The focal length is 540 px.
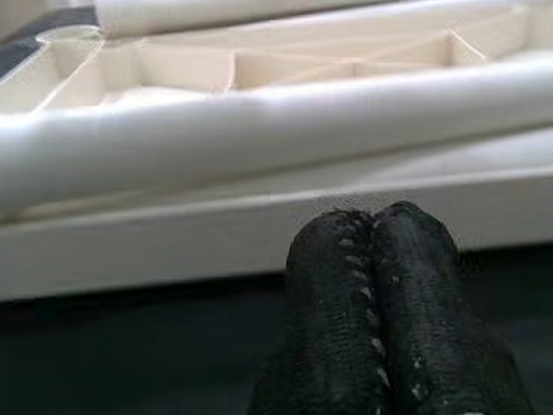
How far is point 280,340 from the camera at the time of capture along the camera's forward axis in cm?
6.8

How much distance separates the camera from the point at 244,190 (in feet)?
0.626

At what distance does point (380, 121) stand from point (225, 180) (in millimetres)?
60

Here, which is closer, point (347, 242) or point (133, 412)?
point (347, 242)

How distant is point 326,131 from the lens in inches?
7.44

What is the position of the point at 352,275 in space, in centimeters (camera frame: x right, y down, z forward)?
(1.0, 0.9, 7.2)

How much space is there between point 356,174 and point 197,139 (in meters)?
0.058

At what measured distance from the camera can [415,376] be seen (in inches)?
2.27

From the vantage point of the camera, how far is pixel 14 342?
0.184 meters

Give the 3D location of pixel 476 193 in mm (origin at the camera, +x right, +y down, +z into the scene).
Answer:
(73, -5, 195)

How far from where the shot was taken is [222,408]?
0.487 feet

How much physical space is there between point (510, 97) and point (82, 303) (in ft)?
0.585

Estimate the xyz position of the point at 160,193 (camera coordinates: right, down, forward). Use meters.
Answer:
(-0.040, -0.005, 0.191)

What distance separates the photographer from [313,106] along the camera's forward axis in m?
0.188

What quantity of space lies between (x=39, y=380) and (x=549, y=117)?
0.677ft

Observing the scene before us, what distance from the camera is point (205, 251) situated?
192 millimetres

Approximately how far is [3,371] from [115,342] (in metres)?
0.034

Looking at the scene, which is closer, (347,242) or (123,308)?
(347,242)

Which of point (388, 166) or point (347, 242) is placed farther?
point (388, 166)

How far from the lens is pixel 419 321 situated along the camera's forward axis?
6.3 centimetres

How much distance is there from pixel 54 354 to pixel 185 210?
0.061 metres
